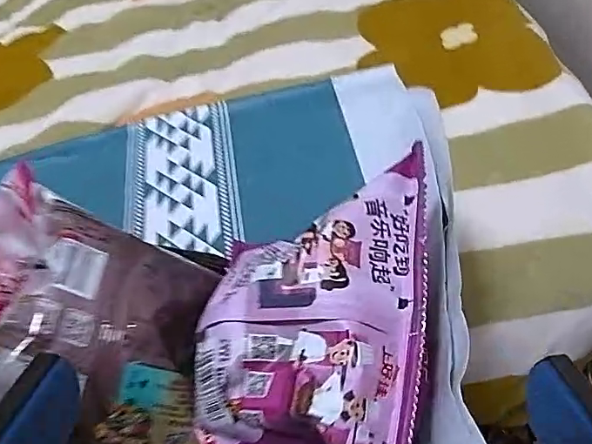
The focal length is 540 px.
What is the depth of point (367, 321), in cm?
17.8
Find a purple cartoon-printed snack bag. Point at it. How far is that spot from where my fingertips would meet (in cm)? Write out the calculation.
Where the fingertips would meet: pixel (301, 357), depth ≈ 12.9 cm
Purple cartoon-printed snack bag: pixel (313, 328), depth ≈ 17.9 cm
Ahead = object depth - fingertip depth = 17.9 - 12.9 = 5.0 cm
Right of the fingertips ≈ 0.5 cm
Down from the fingertips ≈ 0.4 cm
Total distance = √(ahead² + right² + down²) = √(5.0² + 0.5² + 0.4²) = 5.0 cm
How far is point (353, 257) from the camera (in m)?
0.191
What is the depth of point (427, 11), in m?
0.683
